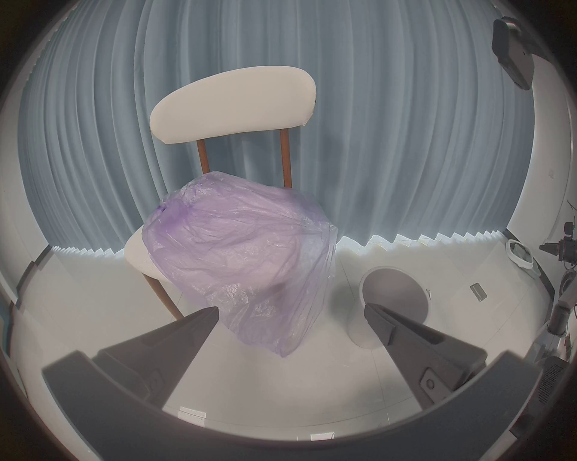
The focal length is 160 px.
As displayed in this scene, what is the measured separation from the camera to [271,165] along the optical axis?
603 millimetres

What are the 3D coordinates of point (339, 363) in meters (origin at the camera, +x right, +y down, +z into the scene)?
(0.171, 0.440, 0.404)

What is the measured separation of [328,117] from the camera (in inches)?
19.10

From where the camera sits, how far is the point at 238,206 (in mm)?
317

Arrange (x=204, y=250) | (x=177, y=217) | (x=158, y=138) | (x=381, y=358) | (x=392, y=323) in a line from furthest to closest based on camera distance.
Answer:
(x=381, y=358)
(x=158, y=138)
(x=177, y=217)
(x=204, y=250)
(x=392, y=323)

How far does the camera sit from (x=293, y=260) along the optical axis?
22.1 cm

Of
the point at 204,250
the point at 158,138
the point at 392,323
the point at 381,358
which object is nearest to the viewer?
the point at 392,323

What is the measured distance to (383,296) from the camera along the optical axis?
0.48m

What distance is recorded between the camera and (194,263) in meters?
0.21

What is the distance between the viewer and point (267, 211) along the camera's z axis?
30.3 cm

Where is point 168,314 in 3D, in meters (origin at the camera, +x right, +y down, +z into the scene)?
(-0.531, 0.369, 0.531)

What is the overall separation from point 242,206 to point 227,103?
0.29 meters

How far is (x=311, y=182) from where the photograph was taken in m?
0.64

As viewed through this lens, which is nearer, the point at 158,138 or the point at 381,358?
the point at 158,138

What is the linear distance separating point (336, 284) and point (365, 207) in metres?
0.40

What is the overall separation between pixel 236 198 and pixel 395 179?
2.383 feet

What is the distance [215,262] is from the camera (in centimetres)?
20.9

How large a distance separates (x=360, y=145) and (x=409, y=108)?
31.3cm

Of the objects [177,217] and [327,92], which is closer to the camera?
[177,217]

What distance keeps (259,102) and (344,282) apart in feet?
2.47

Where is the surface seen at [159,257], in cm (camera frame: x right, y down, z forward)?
(-21.3, 4.4, 20.9)

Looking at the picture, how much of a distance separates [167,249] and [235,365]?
1.484 feet

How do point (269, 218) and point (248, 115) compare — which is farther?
point (248, 115)
